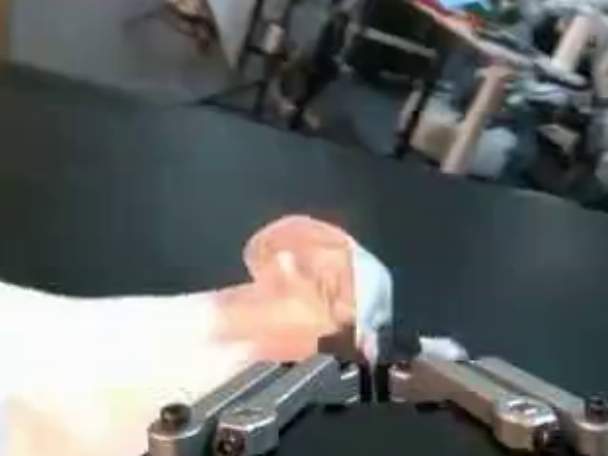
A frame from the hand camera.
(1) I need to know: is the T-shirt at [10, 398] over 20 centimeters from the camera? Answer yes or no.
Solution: Yes
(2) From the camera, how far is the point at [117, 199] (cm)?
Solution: Approx. 45.9 centimeters
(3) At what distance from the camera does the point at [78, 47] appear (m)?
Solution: Approx. 2.989 meters
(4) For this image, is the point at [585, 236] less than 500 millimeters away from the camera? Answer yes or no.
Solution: No
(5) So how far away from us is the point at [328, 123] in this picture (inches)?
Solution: Approx. 127.9 inches
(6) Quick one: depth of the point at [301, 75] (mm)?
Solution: Approx. 2536 millimeters
